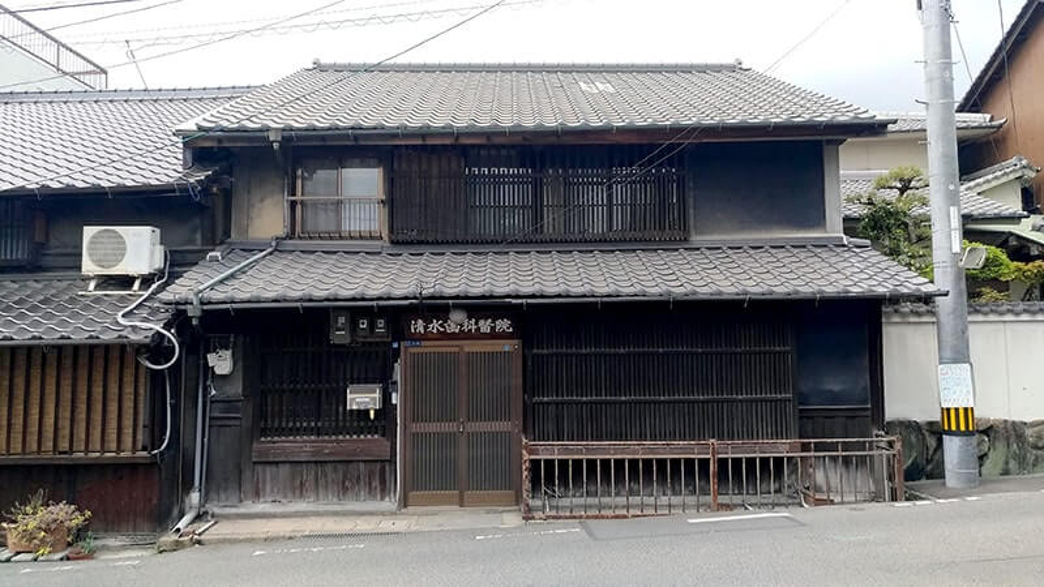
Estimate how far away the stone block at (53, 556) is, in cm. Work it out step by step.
Opposite edges: (35, 560), (67, 555)
Actual size ≈ 39.7 cm
Apparent size = √((67 − 35)² + (560 − 555)²) = 32 px
Focal length ≈ 630 px
Depth = focal length × actual size ÷ apparent size = 630 × 39.7 ÷ 32 = 781.6 cm
